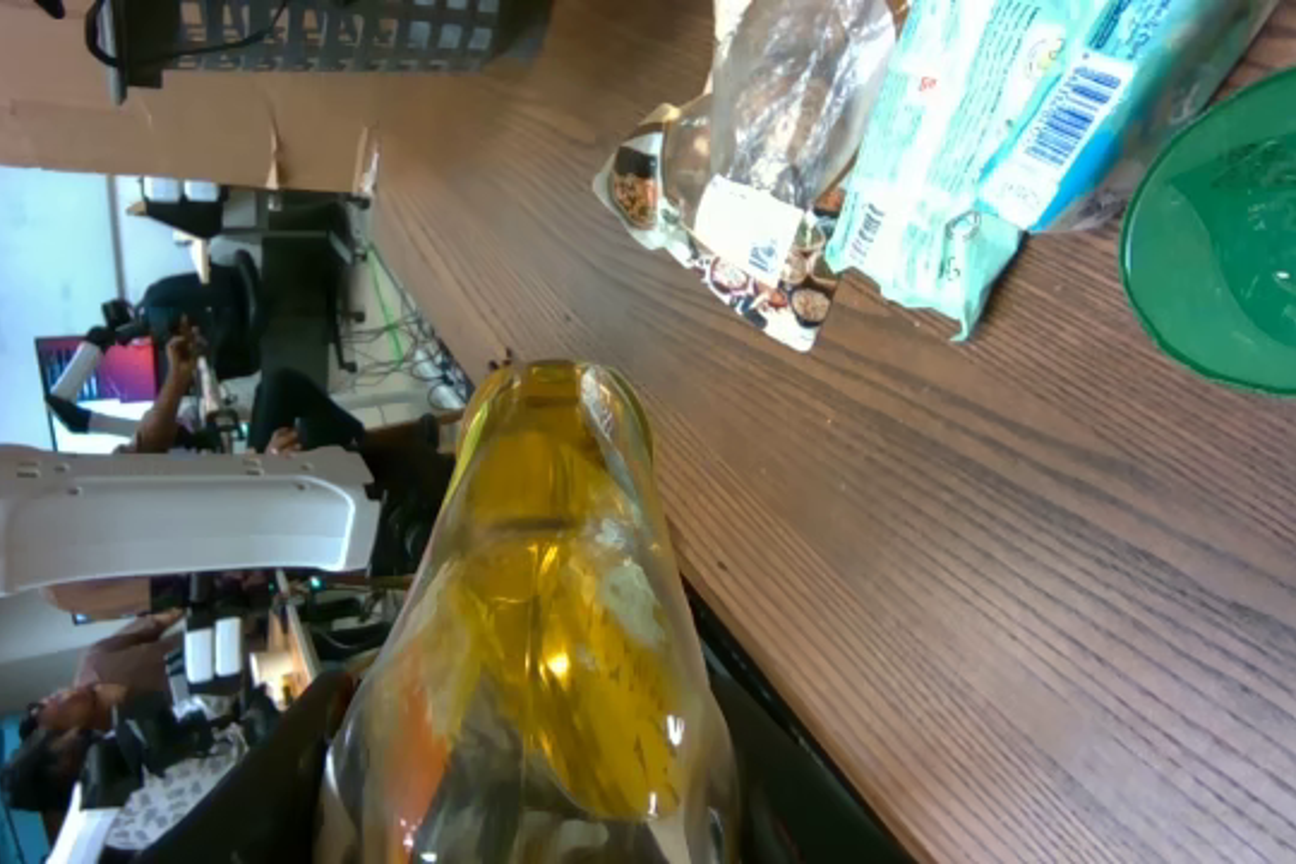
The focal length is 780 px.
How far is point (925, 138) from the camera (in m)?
0.282
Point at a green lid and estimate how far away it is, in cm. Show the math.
Position in the image: (1225, 212)
Endpoints: (1222, 102), (1222, 380)
Span in pixels = 380 − 102 = 278 px
Physical span ≈ 5.8 cm
Distance = focal length × physical span / span in pixels = 780 × 5.8 / 278 = 16.3 cm
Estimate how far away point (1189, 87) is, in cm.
21.5
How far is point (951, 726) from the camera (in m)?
0.317
